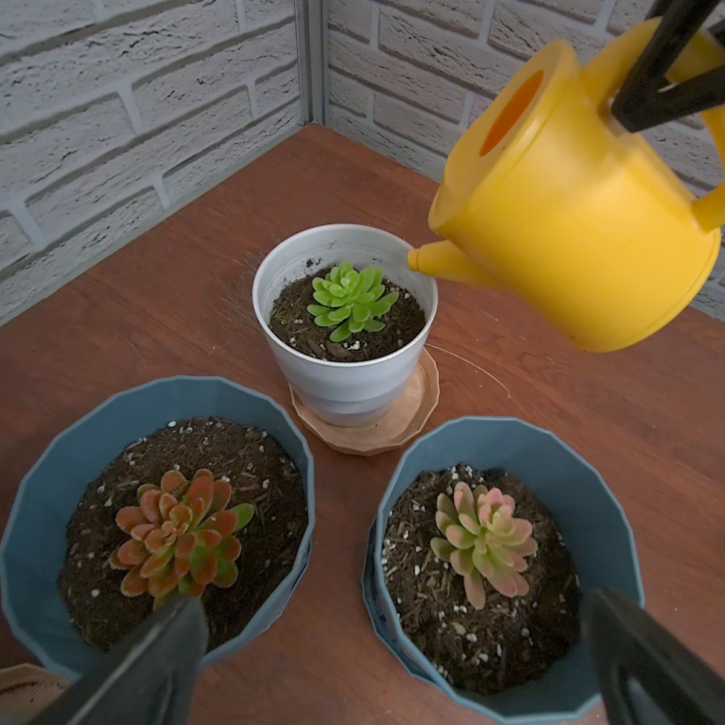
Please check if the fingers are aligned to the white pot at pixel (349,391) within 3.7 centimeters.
no

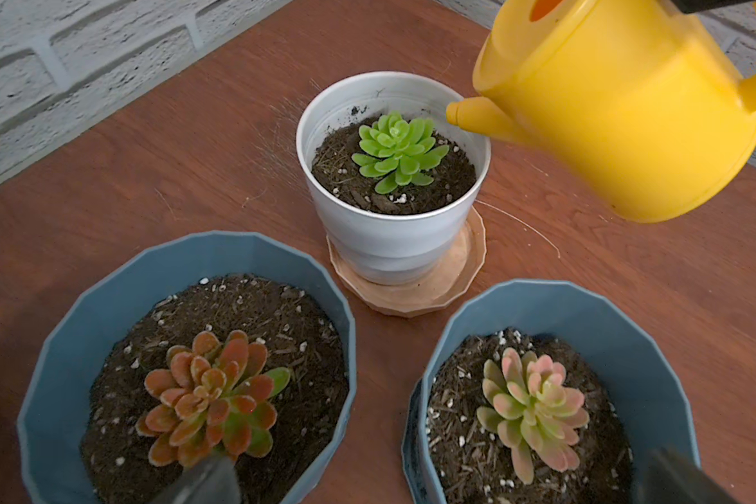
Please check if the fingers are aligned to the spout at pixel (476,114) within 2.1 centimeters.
no

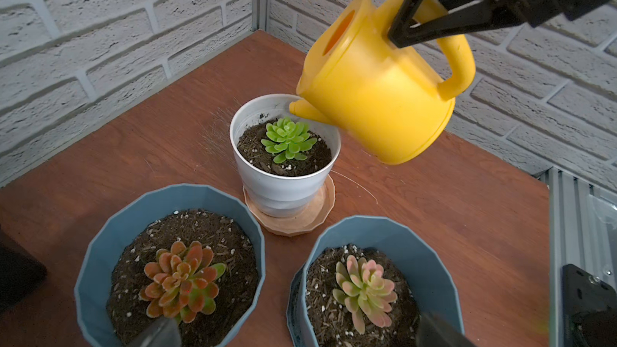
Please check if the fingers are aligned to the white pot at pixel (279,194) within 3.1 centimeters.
no

